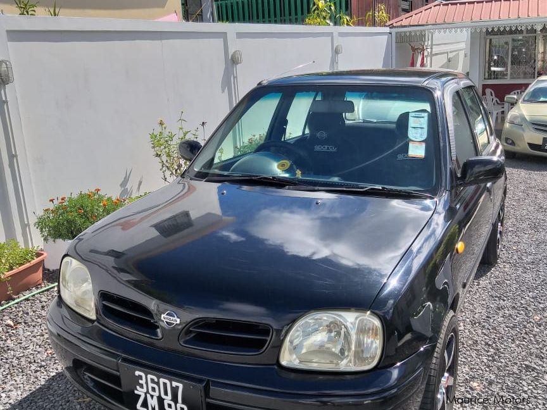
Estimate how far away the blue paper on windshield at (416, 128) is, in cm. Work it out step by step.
Edge pixels: (418, 111), (417, 141)
True size ≈ 17.8 cm
Size in pixels = √((418 - 417)² + (141 - 111)²) = 30 px
Focal length ≈ 520 px
Distance from the camera = focal length · true size / size in pixels = 520 · 17.8 / 30 = 308.5 cm
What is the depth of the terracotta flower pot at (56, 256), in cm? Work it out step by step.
Edge pixels: (56, 239), (56, 269)
True size ≈ 27.5 cm
Size in pixels = 269 - 239 = 30 px
Distance from the camera = focal length · true size / size in pixels = 520 · 27.5 / 30 = 476.7 cm
